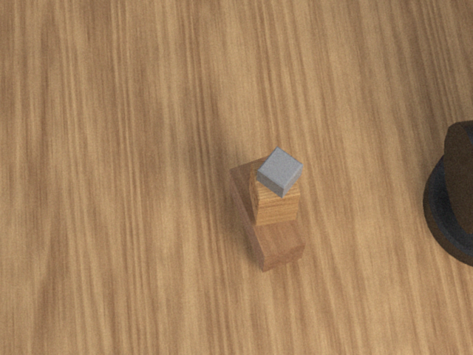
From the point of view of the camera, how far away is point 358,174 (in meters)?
0.90

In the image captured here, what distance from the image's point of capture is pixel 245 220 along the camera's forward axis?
84.7 centimetres

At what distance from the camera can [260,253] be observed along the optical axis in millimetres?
825

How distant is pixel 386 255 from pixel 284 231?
0.12 metres

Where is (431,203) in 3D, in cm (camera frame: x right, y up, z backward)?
(19.2, -2.6, -85.2)

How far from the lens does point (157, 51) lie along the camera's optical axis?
94.5cm

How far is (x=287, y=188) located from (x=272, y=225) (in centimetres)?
8.5

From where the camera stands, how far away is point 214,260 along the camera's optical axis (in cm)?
86.6

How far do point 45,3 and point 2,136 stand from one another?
0.538 feet

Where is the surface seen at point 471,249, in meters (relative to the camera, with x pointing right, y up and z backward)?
(0.226, -0.069, -0.834)

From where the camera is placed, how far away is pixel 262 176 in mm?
731

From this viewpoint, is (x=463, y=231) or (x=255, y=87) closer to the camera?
(x=463, y=231)

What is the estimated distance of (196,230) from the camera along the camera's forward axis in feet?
2.88

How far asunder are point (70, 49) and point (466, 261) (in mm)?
474

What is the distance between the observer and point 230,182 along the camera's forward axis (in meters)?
0.86

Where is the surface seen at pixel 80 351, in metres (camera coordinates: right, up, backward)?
(-0.151, -0.168, -0.834)

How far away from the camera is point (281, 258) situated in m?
0.83

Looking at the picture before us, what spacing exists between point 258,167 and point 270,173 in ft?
0.11

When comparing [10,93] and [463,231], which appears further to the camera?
[10,93]

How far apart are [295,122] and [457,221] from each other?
206 millimetres
